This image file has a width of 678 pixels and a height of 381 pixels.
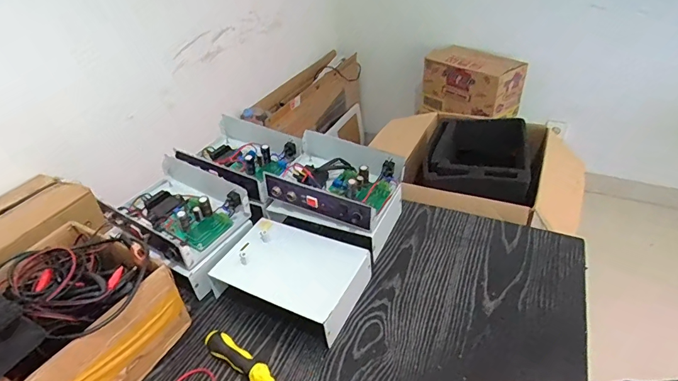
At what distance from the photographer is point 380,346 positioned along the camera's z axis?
0.569 meters

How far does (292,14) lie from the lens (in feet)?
5.487

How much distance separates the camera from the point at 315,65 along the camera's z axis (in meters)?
1.871

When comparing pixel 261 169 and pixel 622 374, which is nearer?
pixel 261 169

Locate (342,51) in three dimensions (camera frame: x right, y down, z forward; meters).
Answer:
(0.017, -0.670, 1.990)

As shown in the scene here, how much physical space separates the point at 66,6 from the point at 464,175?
1367mm

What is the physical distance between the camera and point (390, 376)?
21.25 inches

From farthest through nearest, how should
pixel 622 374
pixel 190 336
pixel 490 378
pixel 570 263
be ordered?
1. pixel 622 374
2. pixel 570 263
3. pixel 190 336
4. pixel 490 378

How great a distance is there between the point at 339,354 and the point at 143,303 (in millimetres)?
264

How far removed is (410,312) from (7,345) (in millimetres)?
479

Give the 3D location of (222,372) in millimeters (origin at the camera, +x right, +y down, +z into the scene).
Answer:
(-155, 244, 554)

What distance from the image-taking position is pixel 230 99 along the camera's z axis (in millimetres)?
1656

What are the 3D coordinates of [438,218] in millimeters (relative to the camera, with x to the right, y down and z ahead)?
(185, 52, 769)

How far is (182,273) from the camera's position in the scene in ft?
2.060

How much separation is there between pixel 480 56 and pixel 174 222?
1.566 metres

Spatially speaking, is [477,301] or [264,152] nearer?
[477,301]

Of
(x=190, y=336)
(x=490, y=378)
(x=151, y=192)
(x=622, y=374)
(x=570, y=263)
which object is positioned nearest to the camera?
(x=490, y=378)

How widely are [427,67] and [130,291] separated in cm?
165.7

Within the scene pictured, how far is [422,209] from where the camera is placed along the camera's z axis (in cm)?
78.9

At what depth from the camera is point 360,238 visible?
26.52 inches

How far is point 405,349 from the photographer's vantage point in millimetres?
568

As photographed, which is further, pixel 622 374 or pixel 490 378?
pixel 622 374

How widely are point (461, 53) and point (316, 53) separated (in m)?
0.642
